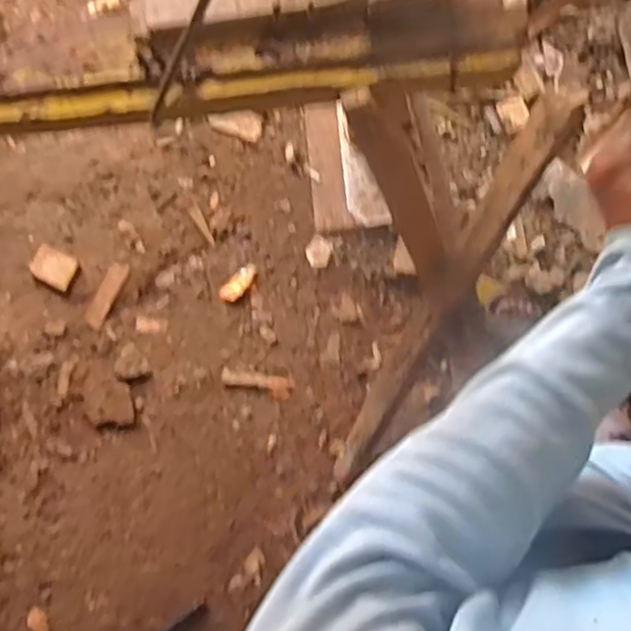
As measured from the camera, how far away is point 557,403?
0.427m

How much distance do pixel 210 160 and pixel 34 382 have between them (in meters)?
0.578

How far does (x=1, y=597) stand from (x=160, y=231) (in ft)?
2.434

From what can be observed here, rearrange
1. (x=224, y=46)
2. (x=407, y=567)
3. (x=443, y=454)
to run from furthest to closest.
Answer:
1. (x=224, y=46)
2. (x=443, y=454)
3. (x=407, y=567)

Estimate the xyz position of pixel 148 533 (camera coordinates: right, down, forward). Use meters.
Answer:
(-0.311, 0.402, 1.461)

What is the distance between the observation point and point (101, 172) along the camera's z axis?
1580 mm

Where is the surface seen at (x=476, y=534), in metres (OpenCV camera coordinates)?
(0.088, 0.116, 0.411)

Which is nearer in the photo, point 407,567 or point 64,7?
point 407,567

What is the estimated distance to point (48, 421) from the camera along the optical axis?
1.504 metres

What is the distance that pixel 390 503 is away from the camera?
0.406m

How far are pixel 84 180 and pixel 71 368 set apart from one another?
403 millimetres

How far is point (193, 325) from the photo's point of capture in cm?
152.9

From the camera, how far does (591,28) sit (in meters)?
1.534

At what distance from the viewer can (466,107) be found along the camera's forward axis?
60.75 inches

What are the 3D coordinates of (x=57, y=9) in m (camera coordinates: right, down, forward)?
(-0.611, -0.730, 1.700)

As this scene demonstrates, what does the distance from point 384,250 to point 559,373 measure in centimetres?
112.1

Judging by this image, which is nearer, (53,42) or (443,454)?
(443,454)

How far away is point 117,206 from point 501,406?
1.283 meters

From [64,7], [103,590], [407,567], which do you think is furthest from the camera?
[64,7]

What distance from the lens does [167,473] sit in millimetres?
1478

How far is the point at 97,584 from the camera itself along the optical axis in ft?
4.720

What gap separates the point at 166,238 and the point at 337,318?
0.397 metres
